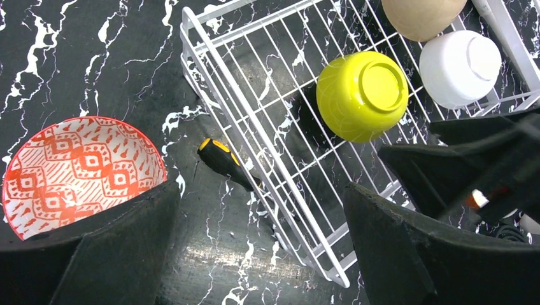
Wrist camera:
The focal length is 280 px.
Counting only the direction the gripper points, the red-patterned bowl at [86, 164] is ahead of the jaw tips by 7.7 cm.
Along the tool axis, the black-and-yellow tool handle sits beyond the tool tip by 11.7 cm.
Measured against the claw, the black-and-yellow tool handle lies left.
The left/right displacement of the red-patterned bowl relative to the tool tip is 16.7 cm left.
